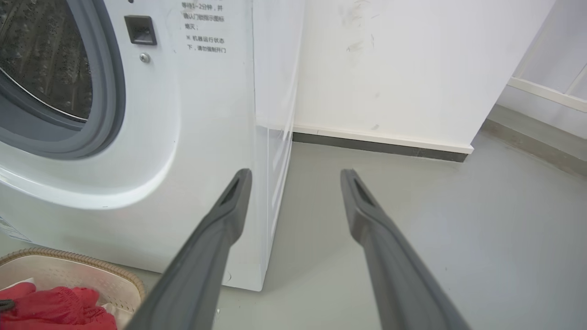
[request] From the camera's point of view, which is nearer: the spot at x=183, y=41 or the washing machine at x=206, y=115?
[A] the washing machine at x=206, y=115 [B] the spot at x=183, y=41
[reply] B
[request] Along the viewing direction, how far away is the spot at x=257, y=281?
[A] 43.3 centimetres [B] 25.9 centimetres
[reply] A
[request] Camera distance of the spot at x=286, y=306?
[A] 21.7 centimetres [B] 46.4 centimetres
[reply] B
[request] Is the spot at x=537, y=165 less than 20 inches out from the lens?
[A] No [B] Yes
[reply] A
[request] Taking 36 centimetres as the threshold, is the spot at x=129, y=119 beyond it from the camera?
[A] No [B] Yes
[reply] A
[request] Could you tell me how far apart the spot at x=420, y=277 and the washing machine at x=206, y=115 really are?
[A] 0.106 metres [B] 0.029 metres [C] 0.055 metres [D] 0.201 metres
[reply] D
